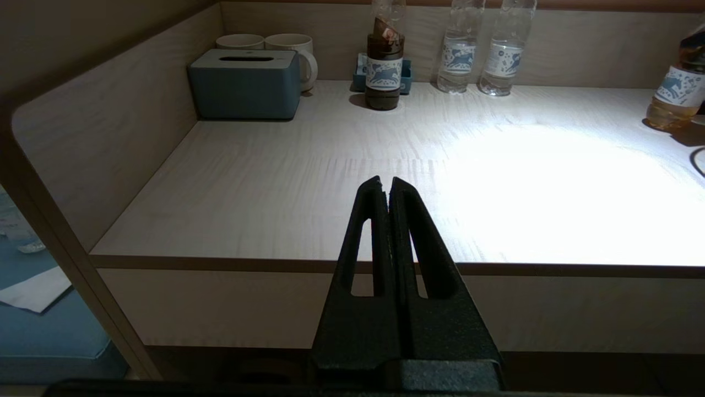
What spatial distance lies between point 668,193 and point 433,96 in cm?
40.3

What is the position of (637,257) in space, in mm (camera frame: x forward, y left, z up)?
(383, -306, -59)

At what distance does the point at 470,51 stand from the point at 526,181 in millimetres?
319

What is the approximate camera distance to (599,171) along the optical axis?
0.51m

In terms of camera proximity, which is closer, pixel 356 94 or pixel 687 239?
pixel 687 239

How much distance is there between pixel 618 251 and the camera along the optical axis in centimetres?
38.9

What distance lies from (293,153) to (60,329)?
0.50 meters

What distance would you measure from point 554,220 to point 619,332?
176 millimetres

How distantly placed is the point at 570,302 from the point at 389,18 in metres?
0.48

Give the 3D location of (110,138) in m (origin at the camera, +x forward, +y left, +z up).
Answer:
(0.399, 0.272, 0.072)

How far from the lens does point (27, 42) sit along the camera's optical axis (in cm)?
31.2

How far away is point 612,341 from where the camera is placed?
0.46m

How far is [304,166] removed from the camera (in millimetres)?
498

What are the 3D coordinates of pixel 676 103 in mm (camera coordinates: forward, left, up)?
(579, -526, 162)

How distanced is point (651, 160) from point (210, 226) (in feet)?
2.09

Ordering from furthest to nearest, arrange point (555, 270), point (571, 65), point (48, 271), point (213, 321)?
point (571, 65)
point (48, 271)
point (213, 321)
point (555, 270)

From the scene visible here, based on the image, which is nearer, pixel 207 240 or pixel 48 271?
pixel 207 240

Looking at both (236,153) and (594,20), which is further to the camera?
(594,20)

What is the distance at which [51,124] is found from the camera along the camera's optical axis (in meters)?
0.32

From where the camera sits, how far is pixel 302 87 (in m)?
0.69

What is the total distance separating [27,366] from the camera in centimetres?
58.2

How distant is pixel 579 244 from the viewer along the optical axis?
395mm

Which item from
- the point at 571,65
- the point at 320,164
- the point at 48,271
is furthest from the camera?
the point at 571,65
